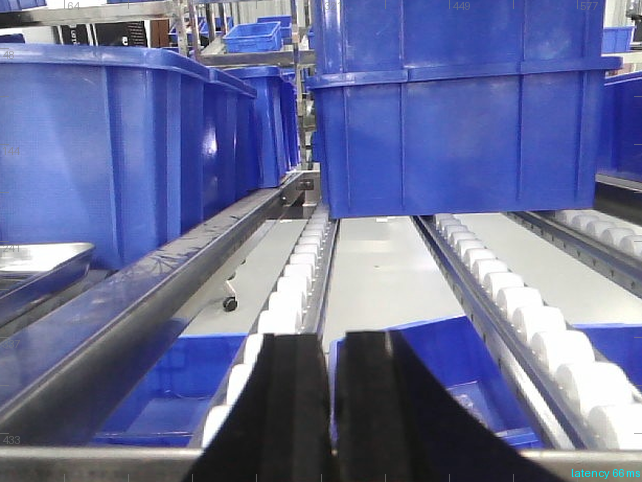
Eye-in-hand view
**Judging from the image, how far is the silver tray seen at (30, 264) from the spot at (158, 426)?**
That's roughly 0.692 m.

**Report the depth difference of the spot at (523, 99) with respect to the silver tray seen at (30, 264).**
by 0.208 m

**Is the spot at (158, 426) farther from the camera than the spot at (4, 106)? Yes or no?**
yes

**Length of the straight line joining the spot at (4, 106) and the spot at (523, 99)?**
I get 0.512 m.

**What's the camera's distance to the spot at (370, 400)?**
Roughly 0.088 m.

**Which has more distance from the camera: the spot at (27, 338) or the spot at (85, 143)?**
It's the spot at (85, 143).

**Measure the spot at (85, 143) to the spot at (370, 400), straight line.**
Just about 0.388 m.

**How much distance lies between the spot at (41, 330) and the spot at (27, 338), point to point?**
~0.008 m

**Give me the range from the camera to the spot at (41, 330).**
0.260 m.

